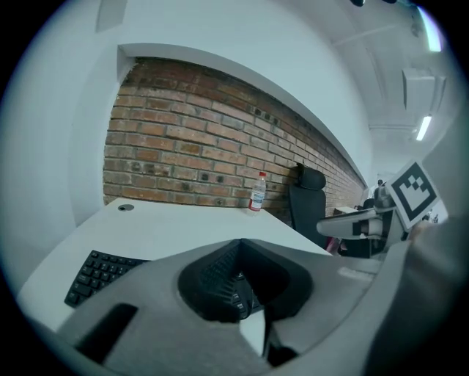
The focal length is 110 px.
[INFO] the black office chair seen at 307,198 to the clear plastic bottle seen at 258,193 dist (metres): 0.38
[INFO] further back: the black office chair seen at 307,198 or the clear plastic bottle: black office chair
